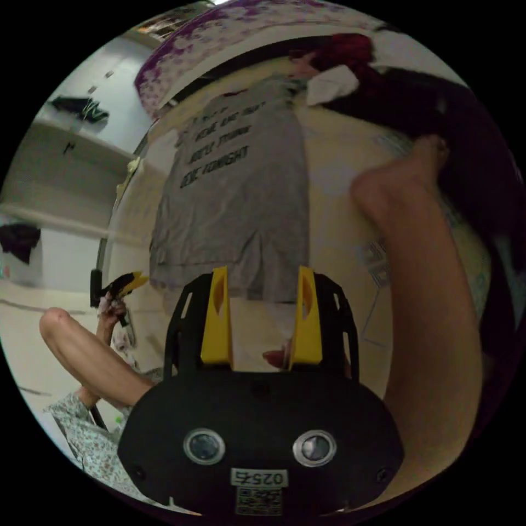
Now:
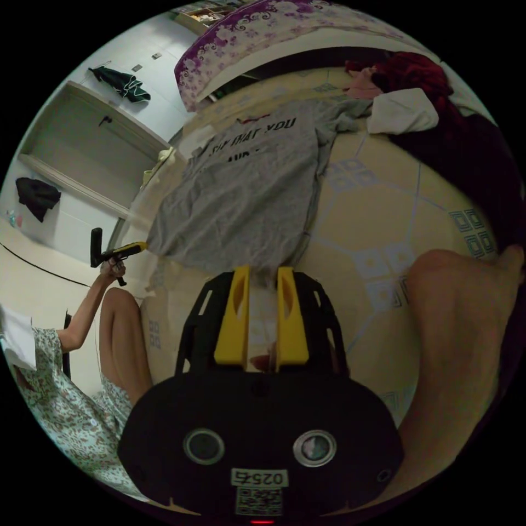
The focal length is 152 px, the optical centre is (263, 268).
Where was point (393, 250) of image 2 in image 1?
[332, 197]
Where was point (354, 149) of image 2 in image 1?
[299, 134]
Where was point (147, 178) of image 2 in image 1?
[120, 192]
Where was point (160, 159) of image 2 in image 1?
[130, 170]
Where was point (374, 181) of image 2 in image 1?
[315, 155]
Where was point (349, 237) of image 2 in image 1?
[301, 196]
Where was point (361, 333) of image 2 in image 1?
[322, 254]
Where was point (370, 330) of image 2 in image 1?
[327, 251]
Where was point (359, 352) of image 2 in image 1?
[324, 267]
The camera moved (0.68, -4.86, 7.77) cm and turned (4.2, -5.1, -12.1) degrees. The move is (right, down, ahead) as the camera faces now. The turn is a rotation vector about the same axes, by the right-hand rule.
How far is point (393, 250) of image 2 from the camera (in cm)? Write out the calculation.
Same point in image 1: (332, 197)
Lens distortion: too large to triangulate
Estimated depth ≈ 12.7 cm
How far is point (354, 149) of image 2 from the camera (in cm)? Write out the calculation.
Same point in image 1: (299, 134)
Lens distortion: too large to triangulate
Estimated depth ≈ 17.7 cm
